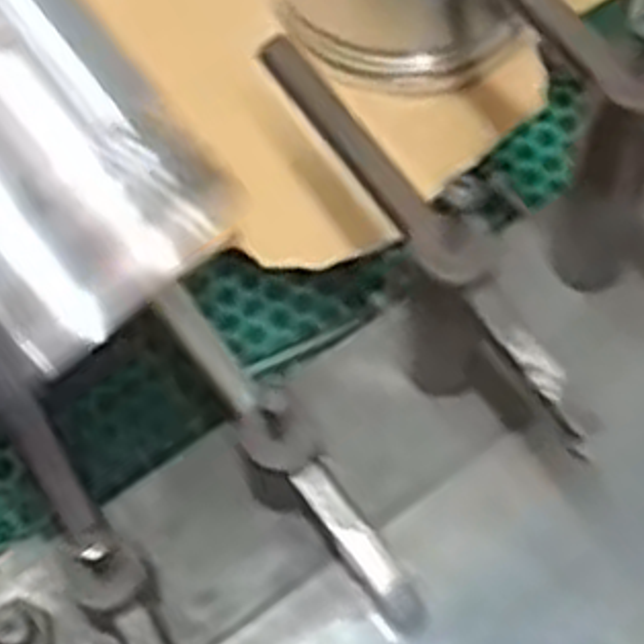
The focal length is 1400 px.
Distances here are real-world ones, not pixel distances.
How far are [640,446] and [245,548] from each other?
12.3cm

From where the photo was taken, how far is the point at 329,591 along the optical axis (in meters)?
0.418

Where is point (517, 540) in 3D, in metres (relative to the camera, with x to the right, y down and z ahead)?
(0.057, 0.063, 0.421)

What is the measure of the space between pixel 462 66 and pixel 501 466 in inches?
6.51

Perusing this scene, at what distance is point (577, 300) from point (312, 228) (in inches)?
3.83

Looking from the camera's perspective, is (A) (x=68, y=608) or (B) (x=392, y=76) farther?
(B) (x=392, y=76)

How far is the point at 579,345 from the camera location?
45.6 centimetres

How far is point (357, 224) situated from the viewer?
495 mm

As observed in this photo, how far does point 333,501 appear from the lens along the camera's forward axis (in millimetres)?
408

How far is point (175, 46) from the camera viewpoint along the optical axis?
1.739ft

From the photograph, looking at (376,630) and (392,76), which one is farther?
(392,76)

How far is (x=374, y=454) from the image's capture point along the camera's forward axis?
44.7 centimetres

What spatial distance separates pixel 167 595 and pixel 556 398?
0.135 m

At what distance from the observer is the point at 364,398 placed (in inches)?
17.89

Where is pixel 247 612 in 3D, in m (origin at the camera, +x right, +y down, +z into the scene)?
(-0.022, 0.085, 0.422)

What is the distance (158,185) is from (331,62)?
0.236 meters

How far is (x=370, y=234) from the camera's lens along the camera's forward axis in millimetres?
493

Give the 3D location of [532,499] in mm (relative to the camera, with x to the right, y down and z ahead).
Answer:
(62, 52, 425)

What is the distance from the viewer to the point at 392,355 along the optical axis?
18.13 inches

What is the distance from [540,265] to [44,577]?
0.617 feet
